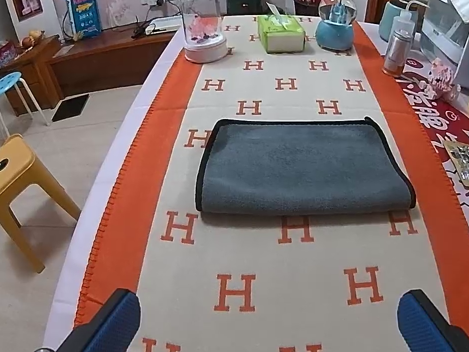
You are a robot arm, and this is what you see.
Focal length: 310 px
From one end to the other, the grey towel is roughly 0.30 metres.
